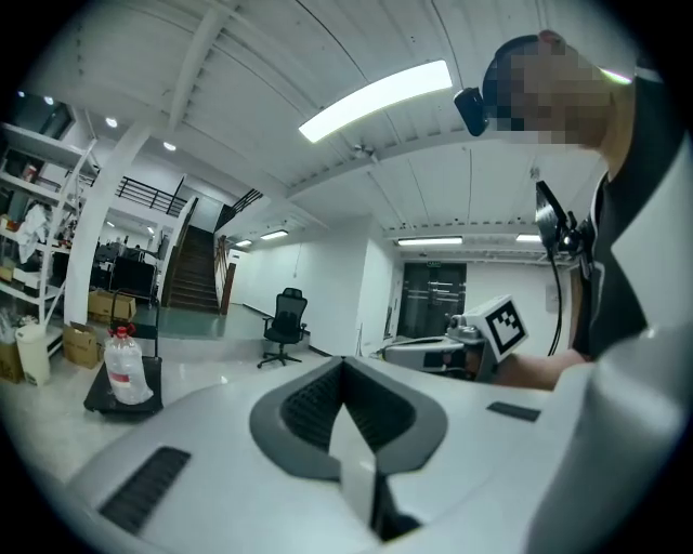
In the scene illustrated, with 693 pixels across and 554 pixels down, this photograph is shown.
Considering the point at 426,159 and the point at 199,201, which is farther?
the point at 199,201

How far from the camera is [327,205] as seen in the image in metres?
2.979

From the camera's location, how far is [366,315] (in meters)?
3.092

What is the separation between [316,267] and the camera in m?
3.610

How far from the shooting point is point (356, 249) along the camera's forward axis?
10.214 ft

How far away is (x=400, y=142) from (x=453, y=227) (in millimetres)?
2149

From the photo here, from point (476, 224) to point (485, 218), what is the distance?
265 millimetres

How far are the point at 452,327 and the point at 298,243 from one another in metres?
4.338

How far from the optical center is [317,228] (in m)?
3.887

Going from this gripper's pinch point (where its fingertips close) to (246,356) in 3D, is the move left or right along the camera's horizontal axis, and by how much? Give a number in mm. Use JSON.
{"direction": "left", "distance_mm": 1528}

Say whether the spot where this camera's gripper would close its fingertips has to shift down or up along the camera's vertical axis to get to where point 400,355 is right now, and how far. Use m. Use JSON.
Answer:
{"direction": "down", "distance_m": 0.048}

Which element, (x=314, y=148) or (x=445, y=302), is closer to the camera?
(x=314, y=148)

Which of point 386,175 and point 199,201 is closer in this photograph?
point 386,175

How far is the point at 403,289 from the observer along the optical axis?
5.049 meters

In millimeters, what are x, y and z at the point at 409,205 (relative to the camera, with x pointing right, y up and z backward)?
(1116, 1240, -2541)

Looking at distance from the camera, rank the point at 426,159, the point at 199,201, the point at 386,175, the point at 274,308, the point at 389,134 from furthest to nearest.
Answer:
the point at 199,201 > the point at 274,308 > the point at 386,175 > the point at 426,159 > the point at 389,134

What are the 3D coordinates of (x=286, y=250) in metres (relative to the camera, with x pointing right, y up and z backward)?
(-1.643, 0.775, -4.472)

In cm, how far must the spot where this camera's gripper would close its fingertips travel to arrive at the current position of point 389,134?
206.4

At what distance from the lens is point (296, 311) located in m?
2.591

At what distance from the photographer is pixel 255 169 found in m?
2.041

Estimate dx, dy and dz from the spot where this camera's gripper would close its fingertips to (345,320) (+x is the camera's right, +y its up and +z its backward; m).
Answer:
(0.023, -0.733, -2.800)

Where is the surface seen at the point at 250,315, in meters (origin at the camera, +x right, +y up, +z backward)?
(-2.579, -1.044, -4.101)

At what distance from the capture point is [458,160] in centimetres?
143.5

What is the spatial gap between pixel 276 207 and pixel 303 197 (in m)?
0.608

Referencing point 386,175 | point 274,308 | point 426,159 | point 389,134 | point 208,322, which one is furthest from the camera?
point 274,308

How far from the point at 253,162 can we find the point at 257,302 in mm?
4100

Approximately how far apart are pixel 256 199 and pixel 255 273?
2516mm
